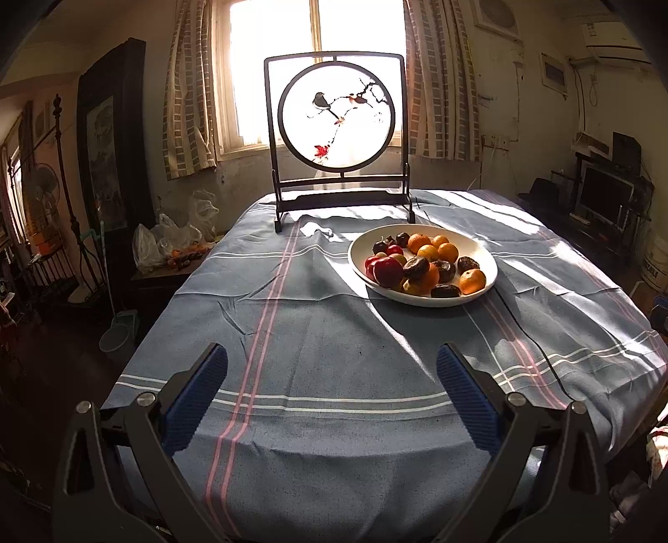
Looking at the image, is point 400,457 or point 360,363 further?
point 360,363

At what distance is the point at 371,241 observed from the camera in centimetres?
48.4

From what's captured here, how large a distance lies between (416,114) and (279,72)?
79.7 cm

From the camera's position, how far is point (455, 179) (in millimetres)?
1233

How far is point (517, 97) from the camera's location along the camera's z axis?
3.139 feet

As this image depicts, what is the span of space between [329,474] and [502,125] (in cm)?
171.2

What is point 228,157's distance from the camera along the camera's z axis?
4.097 feet

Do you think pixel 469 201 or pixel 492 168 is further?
pixel 492 168

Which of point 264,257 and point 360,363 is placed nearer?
point 360,363

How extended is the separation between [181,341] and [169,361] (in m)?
0.04

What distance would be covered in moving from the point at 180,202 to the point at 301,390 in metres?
1.47

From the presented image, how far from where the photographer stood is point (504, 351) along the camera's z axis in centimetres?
25.6

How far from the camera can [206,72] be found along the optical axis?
918mm

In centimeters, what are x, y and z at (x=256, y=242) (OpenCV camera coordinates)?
(-16.7, -6.9, 54.8)

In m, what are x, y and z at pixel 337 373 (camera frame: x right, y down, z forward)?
(0.007, 0.108, 0.265)

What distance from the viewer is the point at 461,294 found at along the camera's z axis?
0.34 m

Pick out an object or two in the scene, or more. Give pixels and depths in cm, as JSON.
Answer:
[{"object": "framed round bird screen", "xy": [337, 116], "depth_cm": 55.5}, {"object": "white plate", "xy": [484, 254], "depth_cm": 40.6}]

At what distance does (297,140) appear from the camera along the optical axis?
0.57 m
